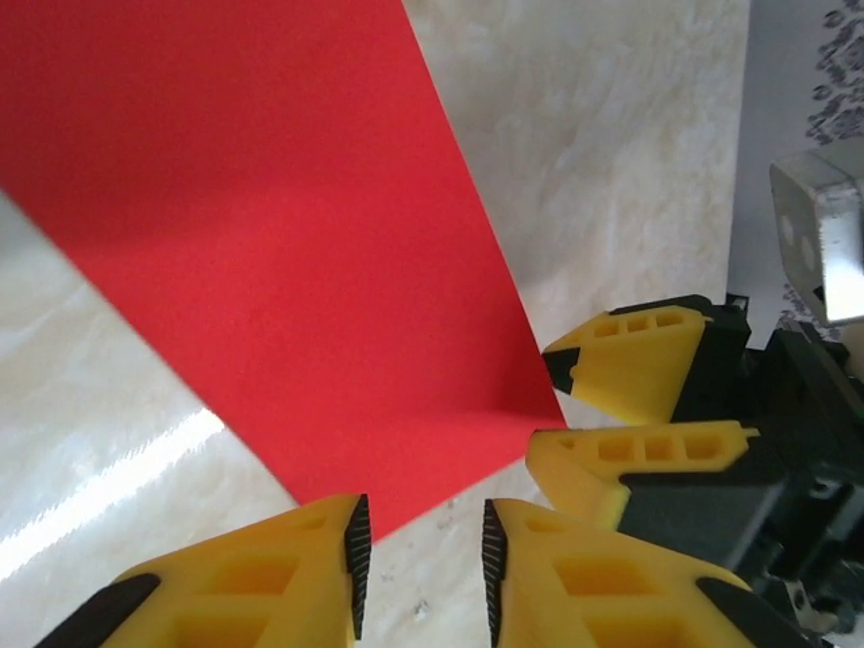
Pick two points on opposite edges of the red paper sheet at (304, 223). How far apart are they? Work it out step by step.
Physical span ≈ 10.1 cm
Endpoints: (110, 301), (461, 161)
Span in pixels = √((461 - 110)² + (301 - 161)²) = 378 px
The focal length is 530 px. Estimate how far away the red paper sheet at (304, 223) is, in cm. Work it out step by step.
Depth = focal length · physical span / span in pixels = 530 · 10.1 / 378 = 14.2 cm
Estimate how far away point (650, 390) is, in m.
0.208
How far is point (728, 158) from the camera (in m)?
0.465
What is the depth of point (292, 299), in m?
0.154
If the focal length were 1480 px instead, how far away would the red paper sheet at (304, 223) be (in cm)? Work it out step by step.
Depth = focal length · physical span / span in pixels = 1480 · 10.1 / 378 = 39.5 cm
